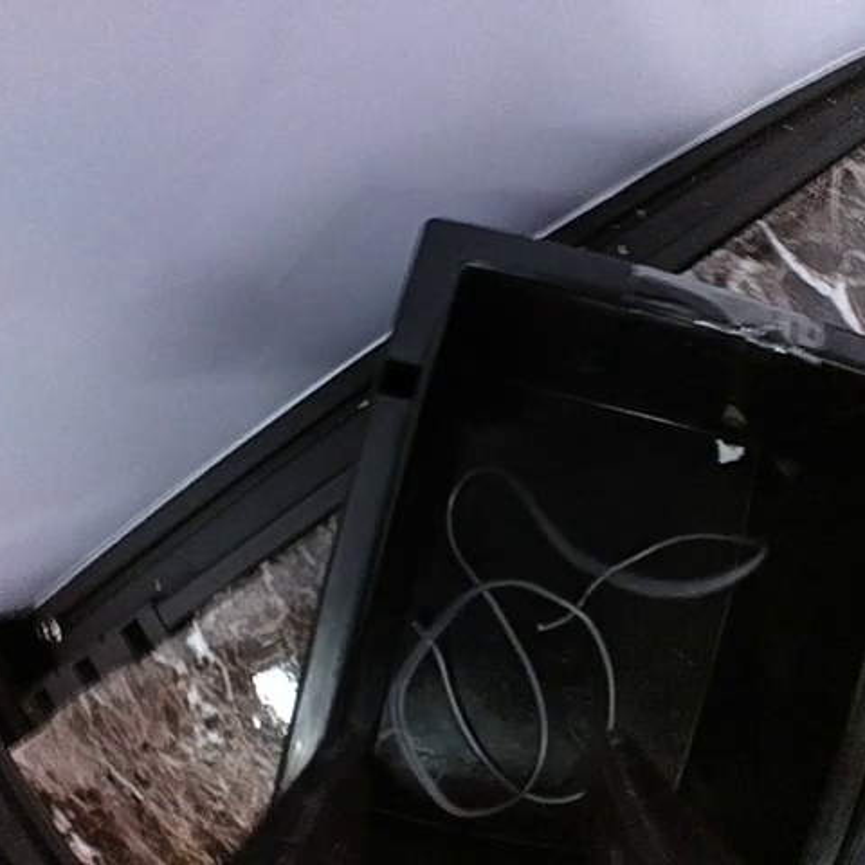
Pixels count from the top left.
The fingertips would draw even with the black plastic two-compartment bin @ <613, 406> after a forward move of 0.11m.
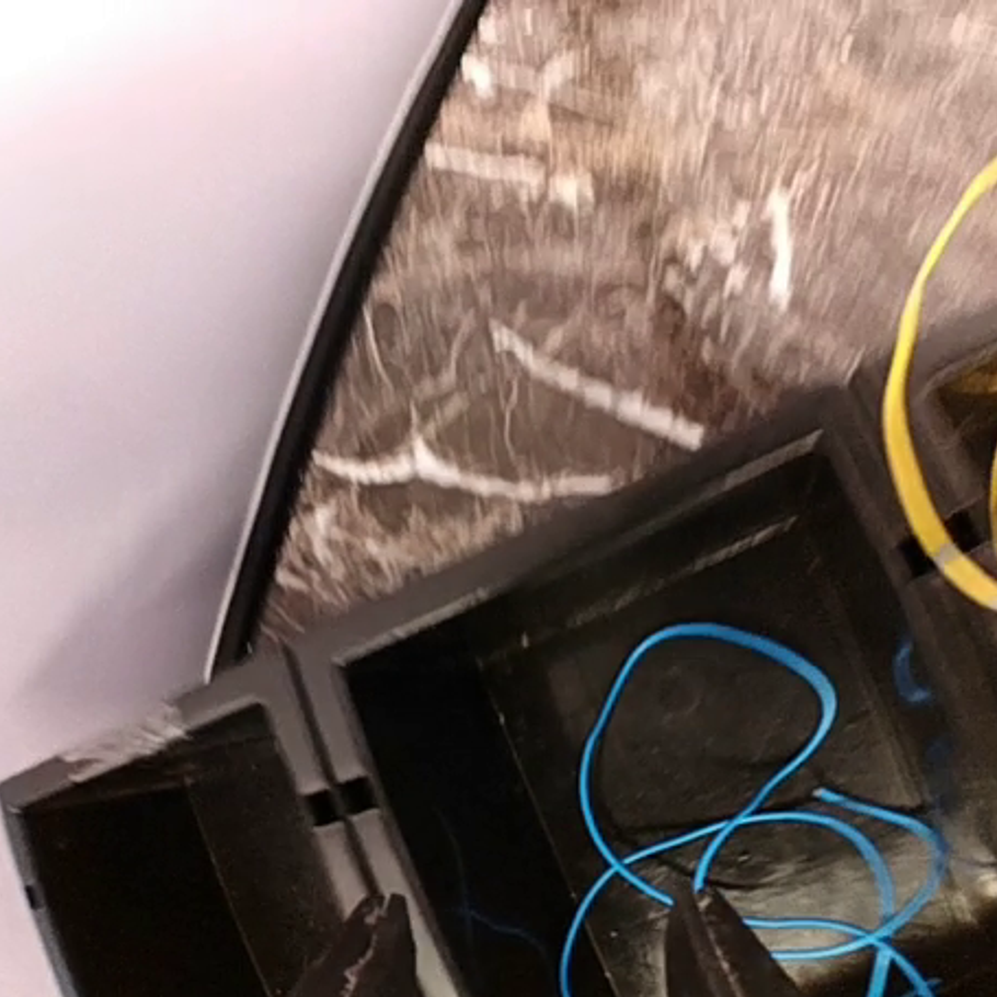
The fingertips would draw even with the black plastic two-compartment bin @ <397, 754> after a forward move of 0.05m.
